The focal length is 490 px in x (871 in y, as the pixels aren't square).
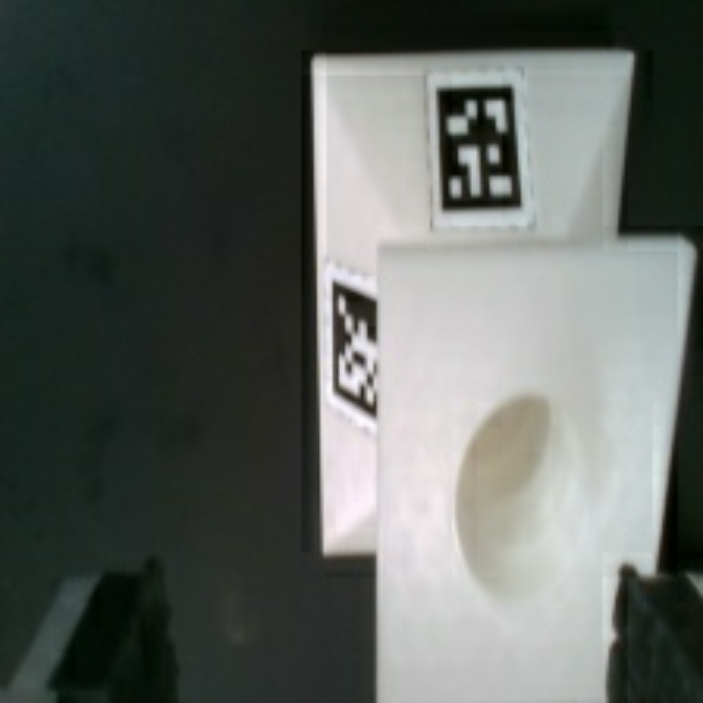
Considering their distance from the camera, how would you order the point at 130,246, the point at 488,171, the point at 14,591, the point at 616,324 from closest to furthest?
the point at 616,324, the point at 488,171, the point at 130,246, the point at 14,591

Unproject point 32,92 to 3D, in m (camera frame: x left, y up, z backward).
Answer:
(0.092, 0.041, -0.142)

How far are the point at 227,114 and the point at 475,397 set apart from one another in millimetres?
89

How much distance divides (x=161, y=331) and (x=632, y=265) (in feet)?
0.423

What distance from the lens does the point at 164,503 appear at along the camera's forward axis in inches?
6.59

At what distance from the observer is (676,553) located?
0.176m

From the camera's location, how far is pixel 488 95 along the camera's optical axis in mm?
130

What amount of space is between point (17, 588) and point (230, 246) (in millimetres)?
105

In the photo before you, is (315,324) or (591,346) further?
(315,324)

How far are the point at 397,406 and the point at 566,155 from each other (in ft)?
0.223

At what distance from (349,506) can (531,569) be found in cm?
6.6

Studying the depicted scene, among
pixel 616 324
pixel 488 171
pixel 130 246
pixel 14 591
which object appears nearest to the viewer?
pixel 616 324

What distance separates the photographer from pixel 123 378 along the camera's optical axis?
0.520ft

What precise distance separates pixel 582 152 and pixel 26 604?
0.197 meters

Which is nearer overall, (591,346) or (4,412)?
(591,346)

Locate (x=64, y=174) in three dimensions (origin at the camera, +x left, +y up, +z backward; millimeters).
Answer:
(86, 28, -146)

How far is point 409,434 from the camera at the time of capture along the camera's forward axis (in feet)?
0.310

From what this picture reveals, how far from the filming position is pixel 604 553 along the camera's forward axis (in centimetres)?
10.0

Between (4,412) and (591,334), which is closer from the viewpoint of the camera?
(591,334)

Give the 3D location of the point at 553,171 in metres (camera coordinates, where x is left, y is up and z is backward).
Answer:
(-0.051, 0.025, -0.128)

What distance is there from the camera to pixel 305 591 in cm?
17.6

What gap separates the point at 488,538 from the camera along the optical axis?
10.9 cm

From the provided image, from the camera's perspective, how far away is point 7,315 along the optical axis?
0.154 m
